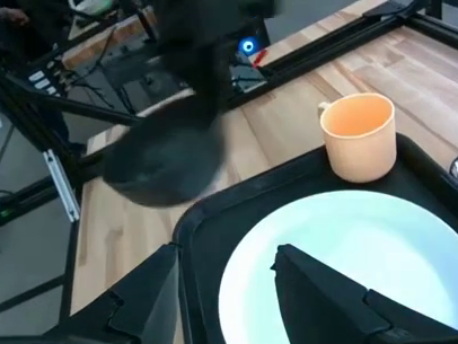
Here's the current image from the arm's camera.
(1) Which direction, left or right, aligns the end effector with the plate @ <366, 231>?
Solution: Easy: right.
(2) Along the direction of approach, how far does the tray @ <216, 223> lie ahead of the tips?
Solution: Something like 16.3 inches.
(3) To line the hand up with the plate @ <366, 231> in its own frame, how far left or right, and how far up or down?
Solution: The gripper should go 7.4 inches right and 5.2 inches down.
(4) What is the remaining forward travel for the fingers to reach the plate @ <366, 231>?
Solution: 12.0 inches forward.
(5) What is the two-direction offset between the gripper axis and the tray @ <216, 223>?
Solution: To center the tray @ <216, 223> on the tool axis, the gripper moves 0.5 inches right and 6.8 inches down.
